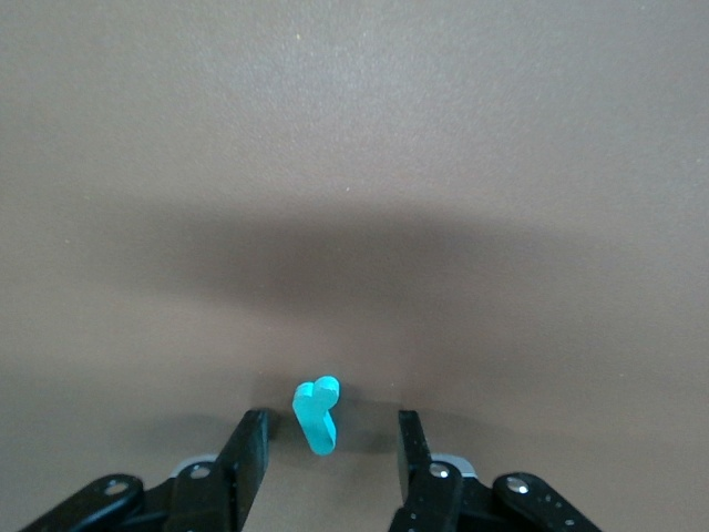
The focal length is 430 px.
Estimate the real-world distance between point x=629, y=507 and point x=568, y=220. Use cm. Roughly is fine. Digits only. 12
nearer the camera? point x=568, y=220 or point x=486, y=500 point x=486, y=500
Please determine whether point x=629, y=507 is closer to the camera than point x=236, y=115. no
